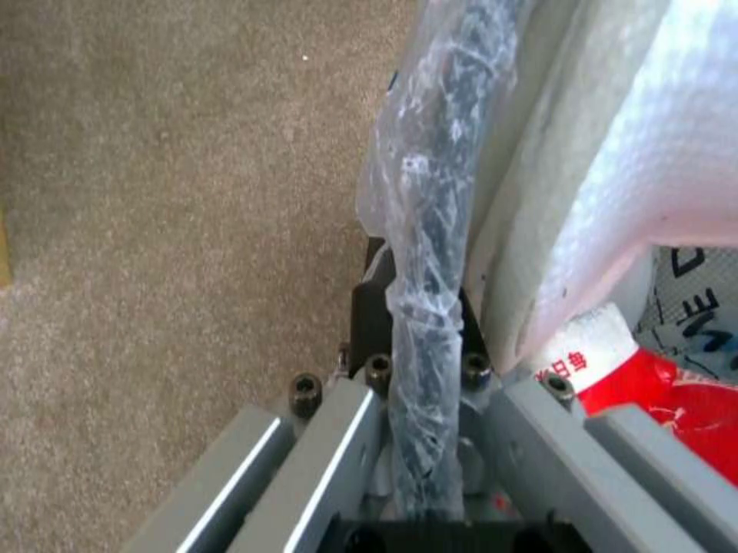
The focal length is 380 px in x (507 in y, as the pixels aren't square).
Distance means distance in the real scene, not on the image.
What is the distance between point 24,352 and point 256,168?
0.701 feet

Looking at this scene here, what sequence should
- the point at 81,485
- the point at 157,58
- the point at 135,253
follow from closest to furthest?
the point at 81,485
the point at 135,253
the point at 157,58

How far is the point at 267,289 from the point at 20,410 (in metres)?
0.194

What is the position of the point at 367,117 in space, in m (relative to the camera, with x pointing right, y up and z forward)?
(0.000, 0.124, 0.386)

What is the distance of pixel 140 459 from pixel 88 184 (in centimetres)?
19.1

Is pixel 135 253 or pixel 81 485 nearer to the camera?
pixel 81 485

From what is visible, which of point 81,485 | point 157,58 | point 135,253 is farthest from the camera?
point 157,58

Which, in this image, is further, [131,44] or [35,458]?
[131,44]

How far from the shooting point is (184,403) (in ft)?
0.968

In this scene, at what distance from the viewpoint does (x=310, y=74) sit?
1.290ft

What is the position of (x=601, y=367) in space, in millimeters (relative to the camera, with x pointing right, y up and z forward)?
(98, -28, 157)

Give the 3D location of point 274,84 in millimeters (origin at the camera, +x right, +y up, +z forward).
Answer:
(-97, 150, 385)

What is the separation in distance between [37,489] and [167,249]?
159mm

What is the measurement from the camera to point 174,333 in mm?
308

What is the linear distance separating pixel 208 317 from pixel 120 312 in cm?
7.1

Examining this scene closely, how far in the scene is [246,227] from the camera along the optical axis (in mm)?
339

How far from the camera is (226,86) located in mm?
378

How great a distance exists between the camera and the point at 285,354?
0.313 m

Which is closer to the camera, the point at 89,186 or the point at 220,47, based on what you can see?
the point at 89,186

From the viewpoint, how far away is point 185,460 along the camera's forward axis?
11.20 inches

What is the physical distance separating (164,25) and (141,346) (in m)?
0.257

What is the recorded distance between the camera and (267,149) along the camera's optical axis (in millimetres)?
363

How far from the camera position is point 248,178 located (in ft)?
1.158
